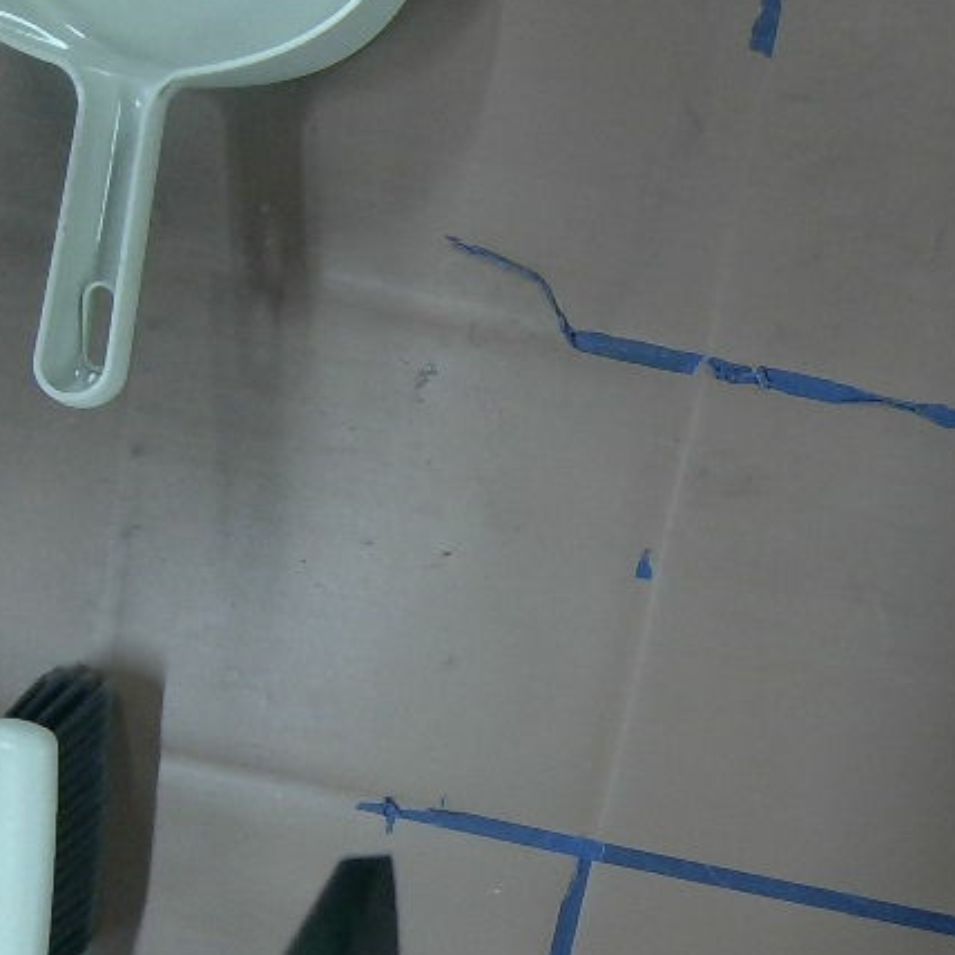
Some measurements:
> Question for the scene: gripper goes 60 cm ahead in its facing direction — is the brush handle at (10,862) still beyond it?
no
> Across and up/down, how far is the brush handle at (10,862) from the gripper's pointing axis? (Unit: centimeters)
28.8 to the left, 13.3 down
